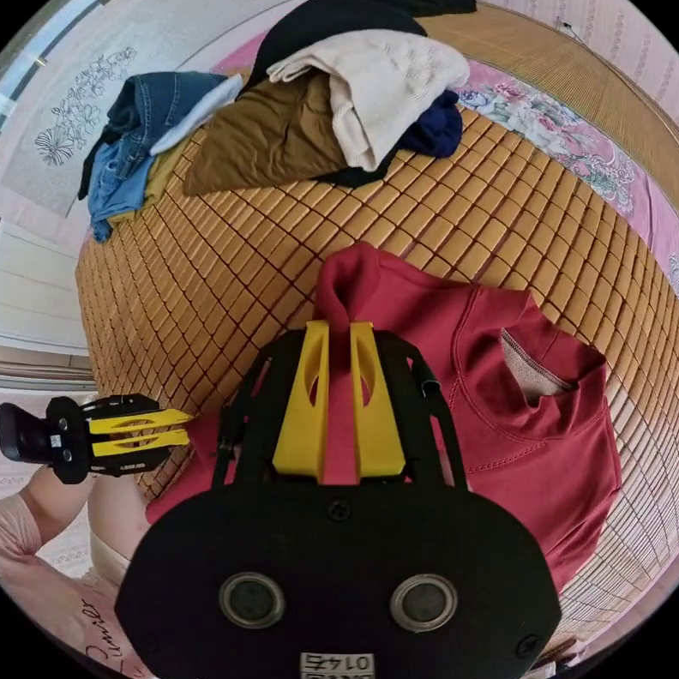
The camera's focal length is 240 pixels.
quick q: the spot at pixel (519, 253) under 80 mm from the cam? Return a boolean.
False
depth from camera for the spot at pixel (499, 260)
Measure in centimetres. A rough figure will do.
20 cm
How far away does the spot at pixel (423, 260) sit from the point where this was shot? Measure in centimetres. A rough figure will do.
22 cm
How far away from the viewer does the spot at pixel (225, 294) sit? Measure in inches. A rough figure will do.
11 in
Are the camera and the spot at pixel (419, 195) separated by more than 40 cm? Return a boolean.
False
